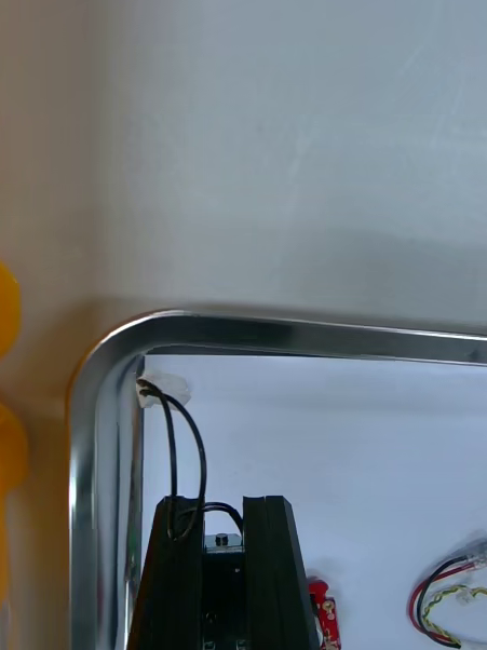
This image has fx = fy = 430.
- depth of point <102, 63>
Report lengths in centimeters. Roughly is fine. Format: JSON
- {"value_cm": 14}
- How far off is point <462, 108> from whoever took this picture (centimeters)? Roughly is fine. Format: JSON
- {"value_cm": 15}
- How far into the scene is point <467, 19>, counting from the camera (centimeters)? Roughly is fine. Format: JSON
- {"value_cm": 14}
- Please estimate how far point <293, 391> lies from point <469, 104>. Report lengths in centimeters. Roughly is fine. Format: JSON
- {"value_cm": 13}
- How far away from the viewer does point <469, 104> sit (centimeters)? Roughly is fine. Format: JSON
- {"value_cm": 15}
